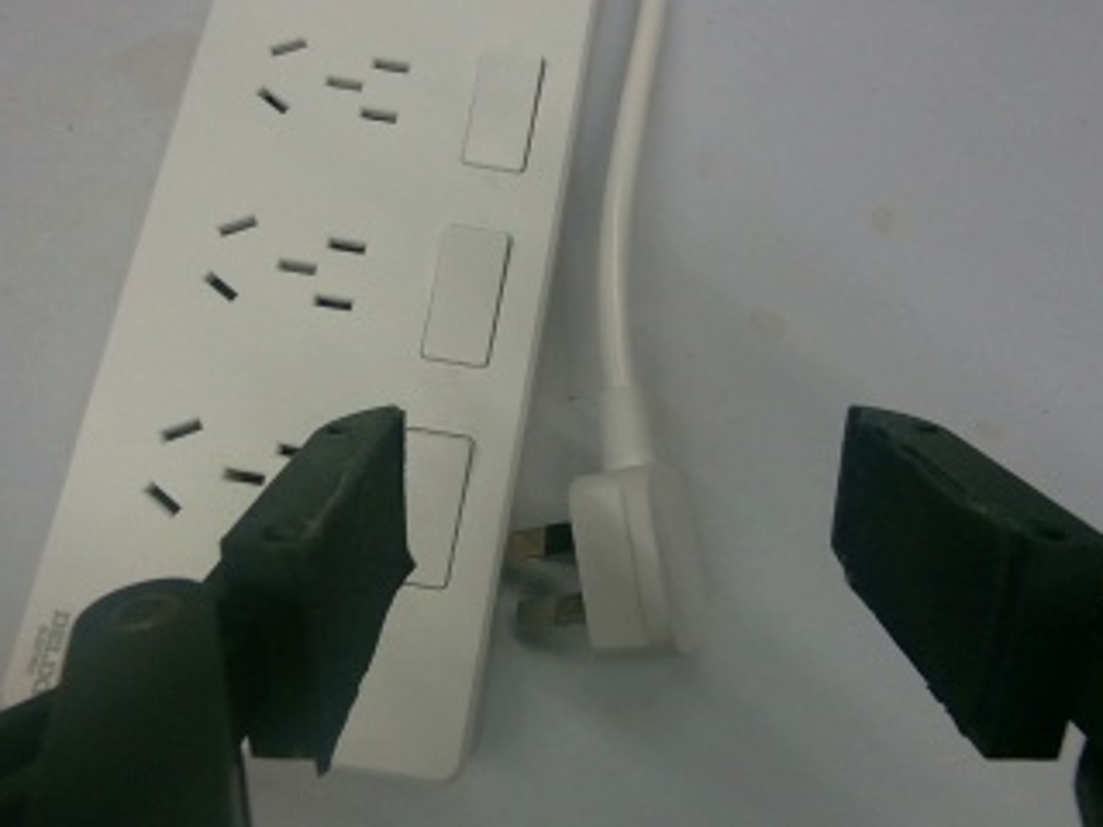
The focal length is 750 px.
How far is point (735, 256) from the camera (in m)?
0.185
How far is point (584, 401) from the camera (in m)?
0.176
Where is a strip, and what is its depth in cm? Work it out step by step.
Pixel: (325, 260)
Edge pixels: (116, 321), (526, 395)
Apparent size = sqrt((526 - 116)^2 + (395 - 321)^2) = 417 px
Physical size ≈ 8.5 cm
Depth = focal length * physical size / apparent size = 750 * 8.5 / 417 = 15.3 cm
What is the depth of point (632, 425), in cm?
15.1
